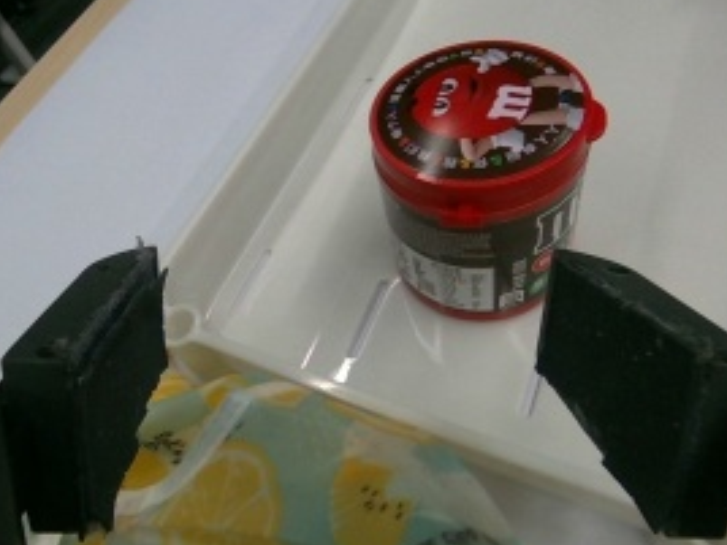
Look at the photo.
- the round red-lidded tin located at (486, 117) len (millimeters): 91
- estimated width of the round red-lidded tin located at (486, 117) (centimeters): 6.4
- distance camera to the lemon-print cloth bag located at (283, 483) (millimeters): 144
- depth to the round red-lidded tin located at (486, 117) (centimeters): 16.6
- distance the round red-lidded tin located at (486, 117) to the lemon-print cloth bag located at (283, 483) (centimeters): 11.2
